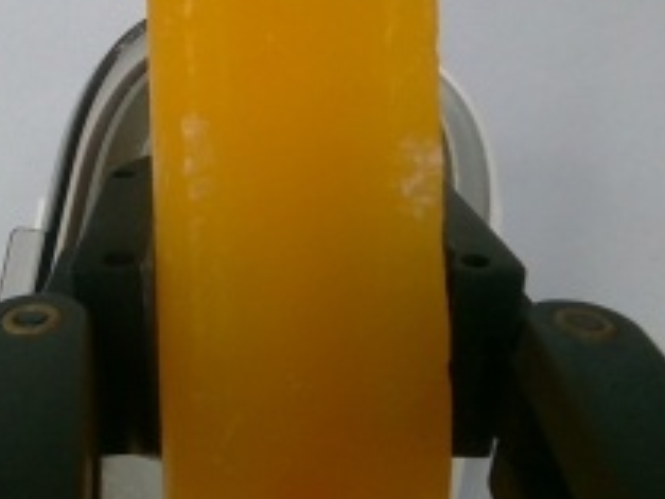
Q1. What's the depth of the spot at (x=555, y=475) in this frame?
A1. Approximately 3.0 inches.

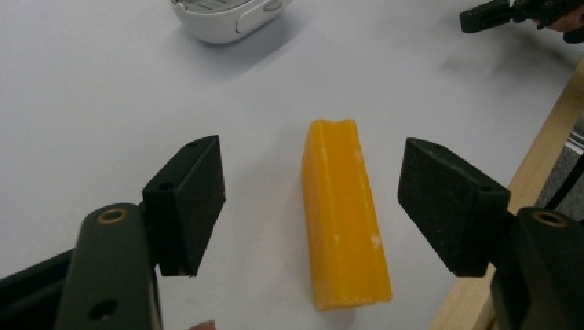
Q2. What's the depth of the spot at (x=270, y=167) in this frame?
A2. Approximately 9.6 inches.

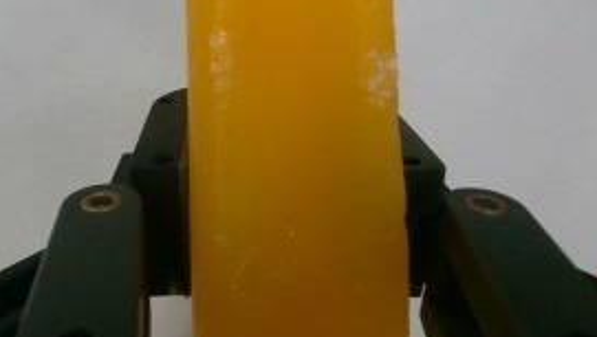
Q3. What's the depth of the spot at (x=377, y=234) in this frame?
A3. Approximately 3.1 inches.

